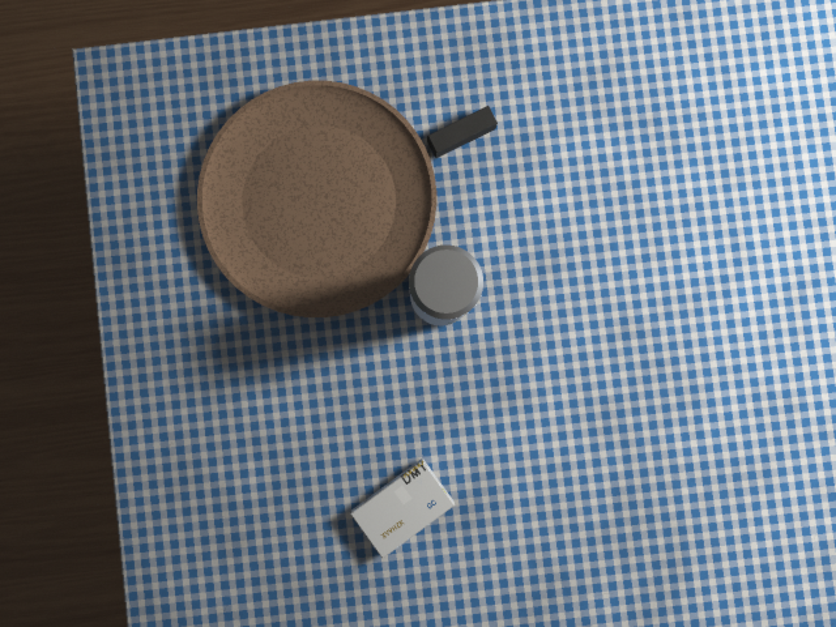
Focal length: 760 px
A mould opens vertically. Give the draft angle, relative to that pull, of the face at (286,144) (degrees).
90°
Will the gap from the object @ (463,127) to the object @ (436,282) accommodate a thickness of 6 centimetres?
Yes
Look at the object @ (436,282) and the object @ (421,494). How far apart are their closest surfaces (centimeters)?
12 centimetres
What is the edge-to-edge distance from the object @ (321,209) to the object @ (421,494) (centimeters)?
14 centimetres
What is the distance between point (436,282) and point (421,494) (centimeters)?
21 centimetres
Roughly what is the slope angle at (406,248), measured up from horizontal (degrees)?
24°
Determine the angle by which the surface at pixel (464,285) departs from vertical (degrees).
90°
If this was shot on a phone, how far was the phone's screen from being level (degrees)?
3°
